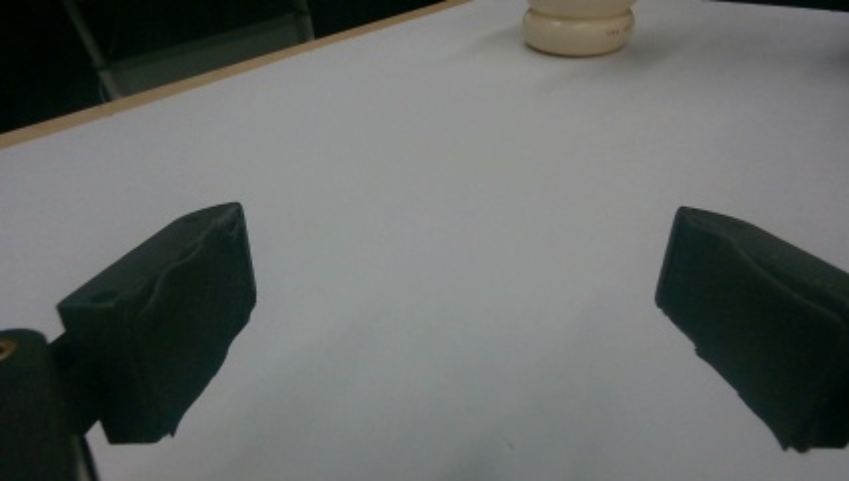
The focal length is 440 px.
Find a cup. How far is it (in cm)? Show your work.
Position in the image: (579, 25)
Opposite edges: (523, 29), (631, 29)
Span in pixels = 631 - 523 = 108 px
Actual span ≈ 9.7 cm
Distance = focal length * actual span / span in pixels = 440 * 9.7 / 108 = 39.5 cm
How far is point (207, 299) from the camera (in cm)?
7.4
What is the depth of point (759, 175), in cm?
24.5
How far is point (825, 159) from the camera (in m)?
0.253
